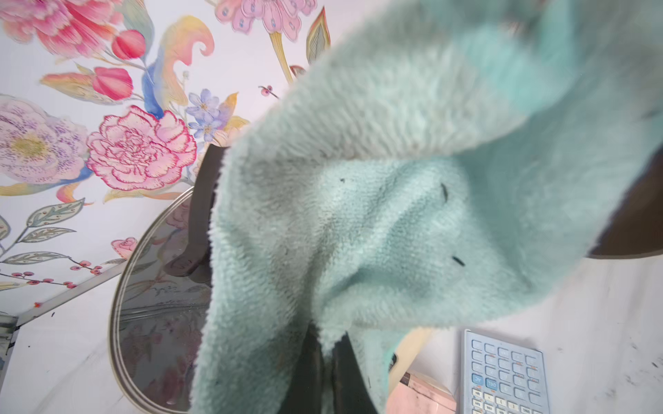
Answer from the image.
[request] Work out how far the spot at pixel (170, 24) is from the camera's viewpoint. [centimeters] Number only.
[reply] 28.1
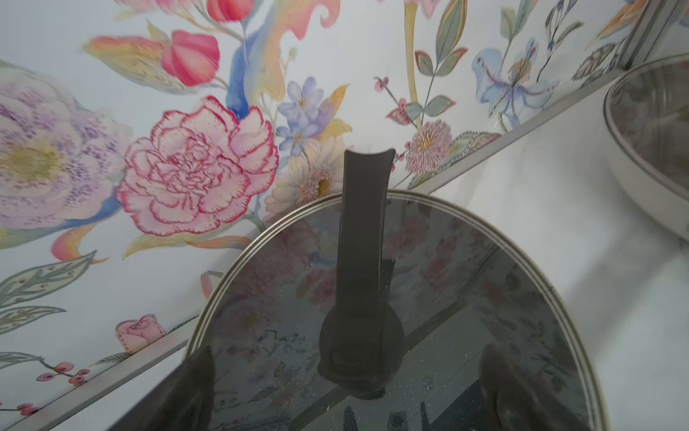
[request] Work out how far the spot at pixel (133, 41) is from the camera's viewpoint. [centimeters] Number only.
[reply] 19.8
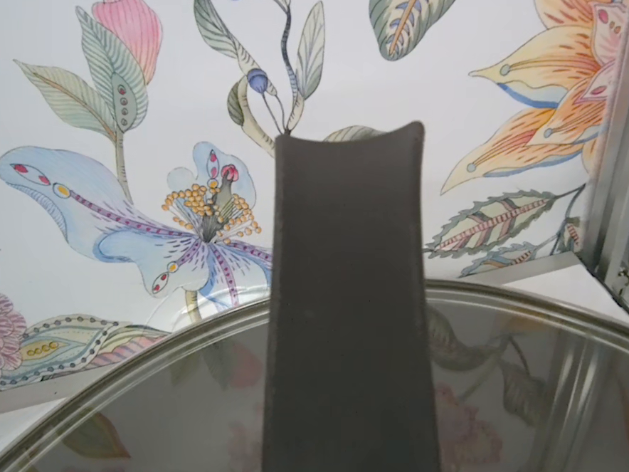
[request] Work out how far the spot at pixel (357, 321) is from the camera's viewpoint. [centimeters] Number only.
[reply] 8.9
